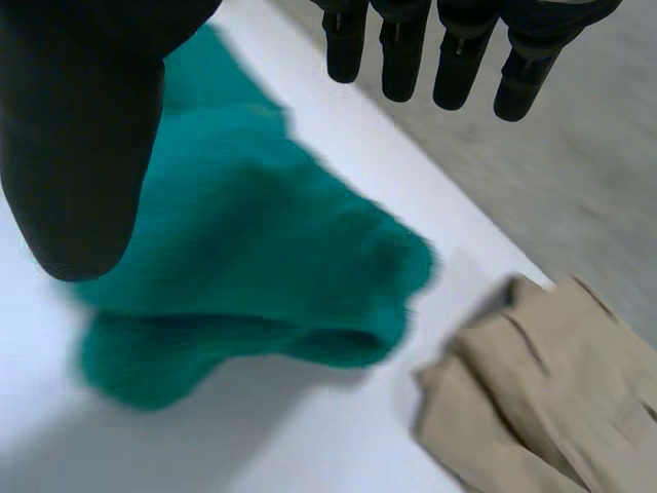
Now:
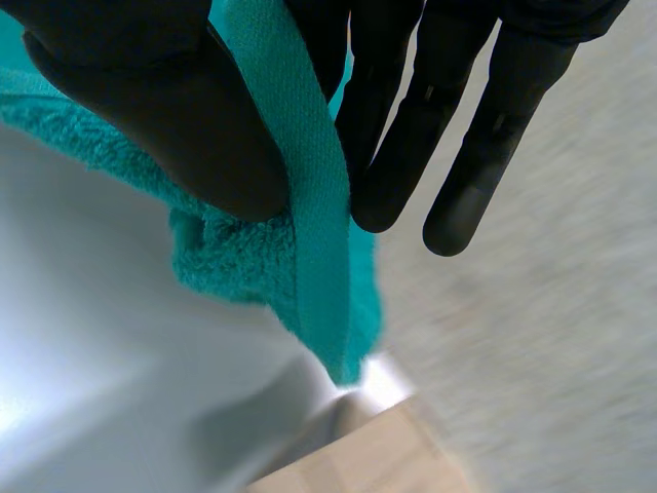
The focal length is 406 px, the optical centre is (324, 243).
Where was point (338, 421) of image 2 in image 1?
[509, 296]
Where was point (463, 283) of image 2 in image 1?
[614, 173]
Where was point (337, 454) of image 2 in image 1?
[524, 314]
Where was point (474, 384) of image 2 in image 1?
[624, 271]
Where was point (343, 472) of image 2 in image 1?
[532, 327]
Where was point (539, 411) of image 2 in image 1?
out of view
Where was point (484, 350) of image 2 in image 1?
[636, 238]
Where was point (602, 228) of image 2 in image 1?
out of view
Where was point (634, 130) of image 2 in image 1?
out of view
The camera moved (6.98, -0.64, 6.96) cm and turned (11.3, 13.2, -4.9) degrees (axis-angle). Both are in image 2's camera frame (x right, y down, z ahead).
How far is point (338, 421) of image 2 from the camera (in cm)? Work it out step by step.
Match in image 1: (509, 296)
Lens distortion: small
With the camera's turn undone = (509, 296) rotated by (-11.3, -13.2, 4.9) degrees = (403, 385)
Parallax in x = 403 - 338 = 65 px
Pixels from centre = 403 - 324 = 79 px
Depth = (focal length * move right - pixels from centre * move ahead) / parallax = (406 * 6.98 - 79 * 6.96) / 65 = (2833.88 - 549.84) / 65 = 2284.04 / 65 = 35.1 cm
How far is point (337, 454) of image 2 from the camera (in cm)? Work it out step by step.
Match in image 1: (524, 314)
Lens distortion: small
With the camera's turn undone = (524, 314) rotated by (-11.3, -13.2, 4.9) degrees = (416, 404)
Parallax in x = 416 - 337 = 79 px
Pixels from centre = 416 - 324 = 92 px
Depth = (focal length * move right - pixels from centre * move ahead) / parallax = (406 * 6.98 - 92 * 6.96) / 79 = (2833.88 - 640.32) / 79 = 2193.56 / 79 = 27.8 cm
